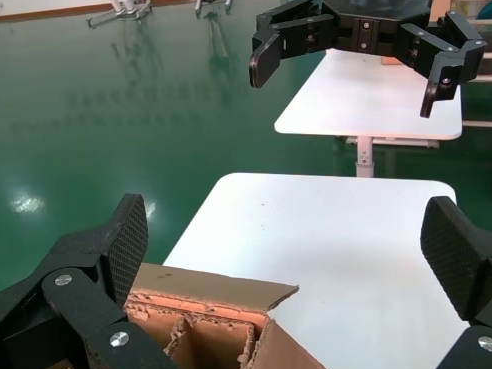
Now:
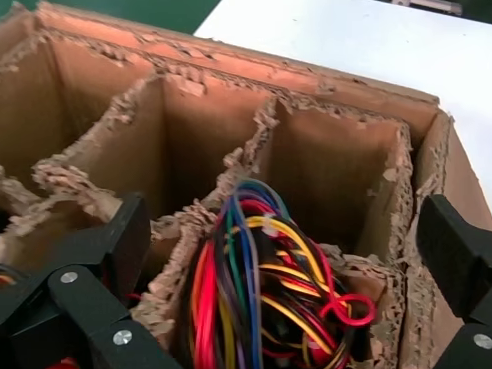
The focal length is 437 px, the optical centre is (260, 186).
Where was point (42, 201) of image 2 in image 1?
out of view
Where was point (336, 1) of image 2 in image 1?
[299, 183]
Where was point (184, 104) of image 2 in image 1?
[140, 324]
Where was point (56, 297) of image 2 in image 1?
on the gripper
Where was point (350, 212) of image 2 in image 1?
out of view
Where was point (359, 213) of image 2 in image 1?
out of view
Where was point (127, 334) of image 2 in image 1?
on the gripper
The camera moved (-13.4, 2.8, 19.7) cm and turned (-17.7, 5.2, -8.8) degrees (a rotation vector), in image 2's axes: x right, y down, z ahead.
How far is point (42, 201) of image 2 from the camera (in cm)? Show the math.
Match in image 1: out of view, so can't triangulate
Depth by eye ≈ 20.7 cm
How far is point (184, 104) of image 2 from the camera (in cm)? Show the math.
Match in image 1: (140, 324)
Lens distortion: small
Corrected for the turn = (140, 324) rotated by (17.7, -5.2, 8.8) degrees = (93, 165)
Parallax in x = 93 − 184 = -91 px
Pixels from centre = 93 − 260 = -167 px
Depth = (focal length × move right − pixels from centre × move ahead) ÷ parallax = (437 × (-13.4) − (-167) × 19.7) ÷ (-91) = (-5855.8 − (-3289.9)) ÷ (-91) = -2565.9 ÷ (-91) = 28.2 cm
